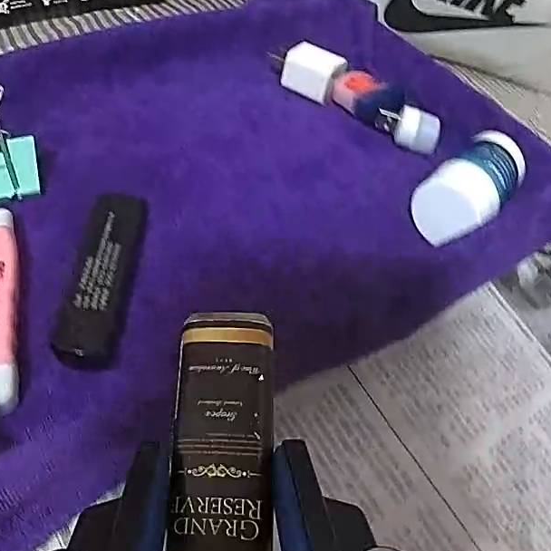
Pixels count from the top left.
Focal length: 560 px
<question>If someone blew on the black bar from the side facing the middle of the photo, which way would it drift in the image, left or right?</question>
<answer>left</answer>
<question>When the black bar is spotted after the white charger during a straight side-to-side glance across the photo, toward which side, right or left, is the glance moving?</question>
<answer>left</answer>
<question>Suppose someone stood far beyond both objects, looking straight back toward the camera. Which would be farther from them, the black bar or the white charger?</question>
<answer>the black bar</answer>
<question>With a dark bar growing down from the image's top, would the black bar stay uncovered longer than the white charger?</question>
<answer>yes</answer>
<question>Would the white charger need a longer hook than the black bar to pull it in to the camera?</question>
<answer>yes</answer>
